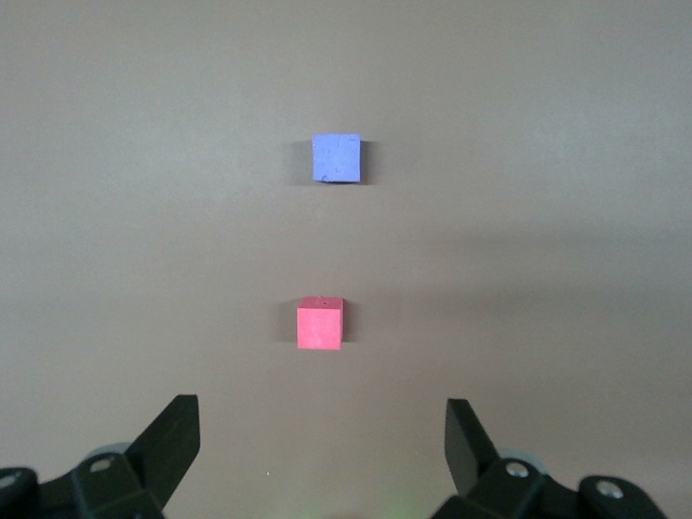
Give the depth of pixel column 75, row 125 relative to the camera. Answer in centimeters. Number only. 59.4
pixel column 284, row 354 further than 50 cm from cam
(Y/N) Y
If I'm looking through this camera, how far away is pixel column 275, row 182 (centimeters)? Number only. 60.1
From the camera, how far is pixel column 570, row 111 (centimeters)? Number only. 57.2
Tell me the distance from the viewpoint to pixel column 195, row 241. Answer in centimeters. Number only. 62.0
